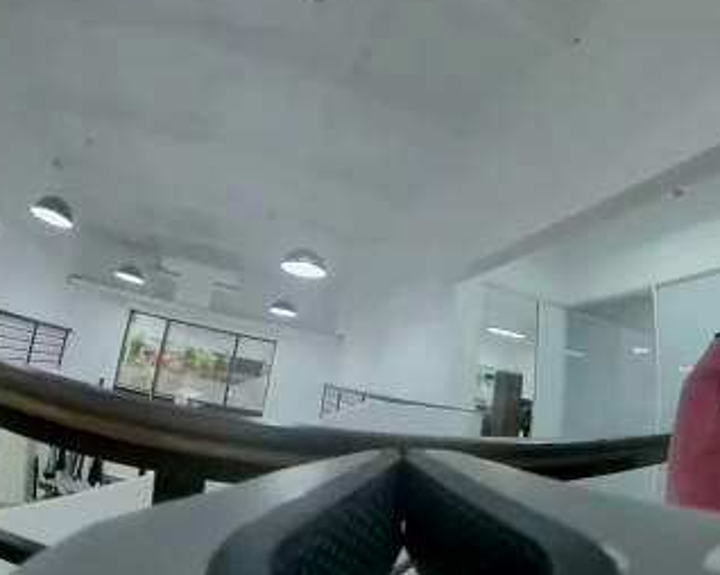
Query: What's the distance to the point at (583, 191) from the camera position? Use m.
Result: It's roughly 1.49 m from the lens.
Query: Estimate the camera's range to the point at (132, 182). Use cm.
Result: 440 cm.
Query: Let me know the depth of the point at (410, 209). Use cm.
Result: 386 cm or so.
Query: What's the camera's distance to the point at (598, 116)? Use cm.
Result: That's 145 cm.
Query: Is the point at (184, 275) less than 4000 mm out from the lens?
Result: no
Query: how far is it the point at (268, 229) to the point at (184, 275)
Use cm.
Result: Close to 163 cm.
